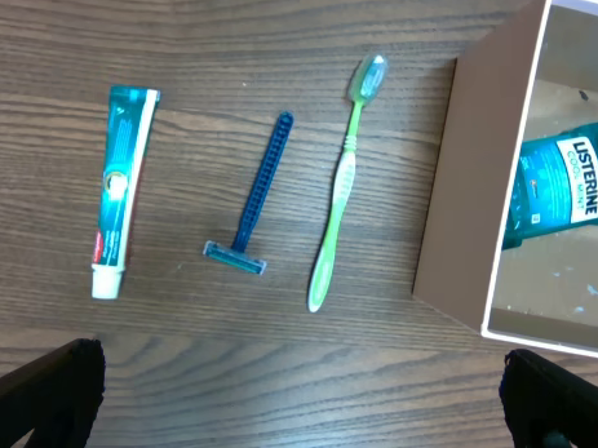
Prompt: If a laser pointer's dot moved from the toothpaste tube to the teal bottle located at (588,174) on a screen displaying this picture, would it travel right or left?
Response: right

Prompt: Printed on a clear overhead transparency and flipped over, which side of the toothpaste tube would the teal bottle located at (588,174) show up on, right or left?
Response: left

Prompt: With y pointing up, when moving the mouse from the teal bottle located at (588,174) to the toothpaste tube, is the vertical offset positive or negative?
Response: positive

Prompt: In a Cartesian frame with y pointing up over the image, would subtracting the y of the teal bottle located at (588,174) from the y of the toothpaste tube give a negative or positive number?
Response: positive

